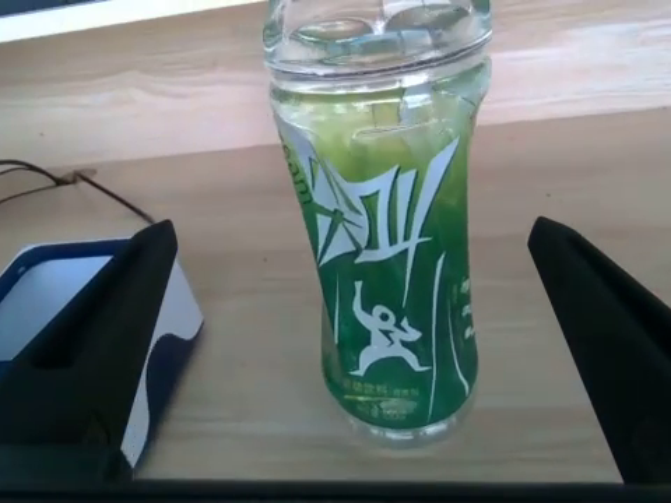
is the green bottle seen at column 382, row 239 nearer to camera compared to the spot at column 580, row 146 yep
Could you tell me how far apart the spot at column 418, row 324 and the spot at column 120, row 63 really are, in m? 0.440m
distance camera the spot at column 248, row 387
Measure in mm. 222mm
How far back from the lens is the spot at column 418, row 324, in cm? 15.8cm
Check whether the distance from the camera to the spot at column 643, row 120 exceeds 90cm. nope
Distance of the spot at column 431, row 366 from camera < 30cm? yep
